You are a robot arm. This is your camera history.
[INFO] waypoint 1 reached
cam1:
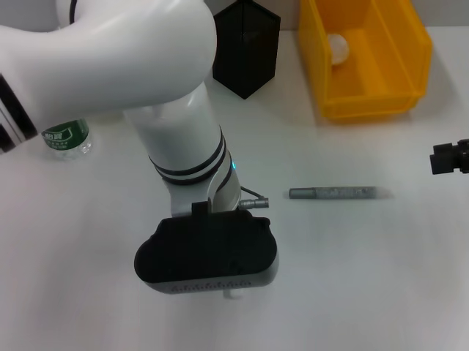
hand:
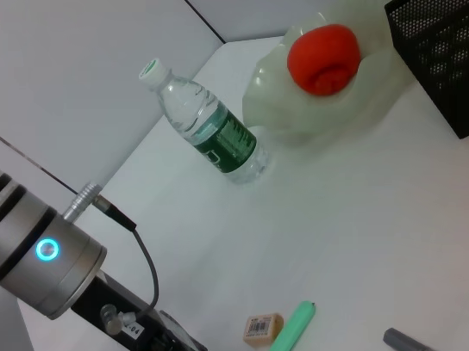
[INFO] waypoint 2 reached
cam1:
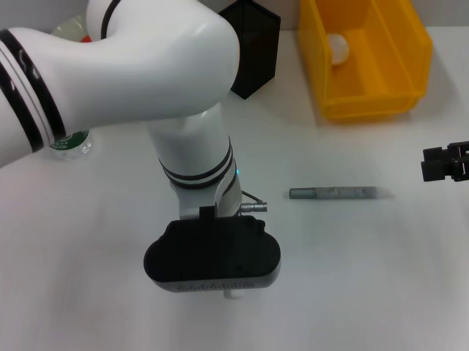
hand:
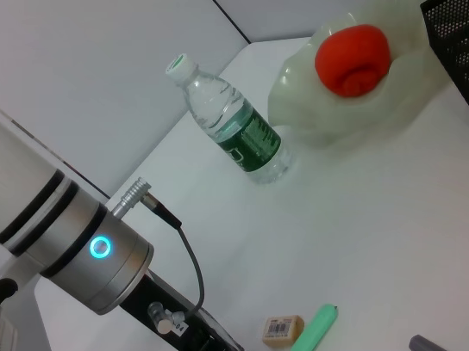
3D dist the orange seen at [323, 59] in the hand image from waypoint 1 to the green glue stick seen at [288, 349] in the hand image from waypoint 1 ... 33.0 centimetres
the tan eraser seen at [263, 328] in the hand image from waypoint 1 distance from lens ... 44.0 centimetres
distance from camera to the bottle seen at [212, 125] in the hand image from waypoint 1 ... 58.1 centimetres
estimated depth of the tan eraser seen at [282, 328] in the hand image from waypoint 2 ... 43.4 centimetres
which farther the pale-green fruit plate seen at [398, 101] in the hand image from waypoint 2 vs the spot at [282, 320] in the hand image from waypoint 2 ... the pale-green fruit plate seen at [398, 101] in the hand image from waypoint 2
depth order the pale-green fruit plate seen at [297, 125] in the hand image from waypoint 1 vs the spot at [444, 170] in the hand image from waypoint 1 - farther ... the pale-green fruit plate seen at [297, 125] in the hand image from waypoint 1
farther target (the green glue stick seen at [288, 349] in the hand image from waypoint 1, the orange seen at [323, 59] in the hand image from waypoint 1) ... the orange
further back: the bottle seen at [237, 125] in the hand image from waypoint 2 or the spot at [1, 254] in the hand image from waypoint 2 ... the spot at [1, 254] in the hand image from waypoint 2
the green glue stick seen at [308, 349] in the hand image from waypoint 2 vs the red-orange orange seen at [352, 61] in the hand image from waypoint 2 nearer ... the green glue stick
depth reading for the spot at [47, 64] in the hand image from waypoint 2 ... 87.8 centimetres
